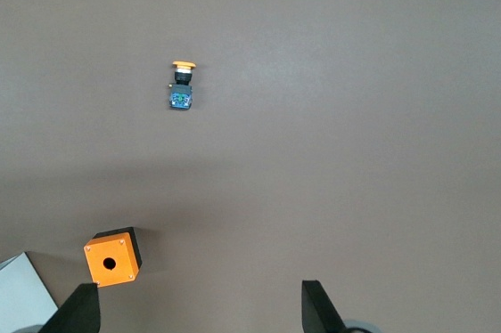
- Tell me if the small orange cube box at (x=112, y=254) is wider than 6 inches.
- Nope.
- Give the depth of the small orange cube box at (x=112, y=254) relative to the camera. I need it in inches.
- About 22.9 inches.
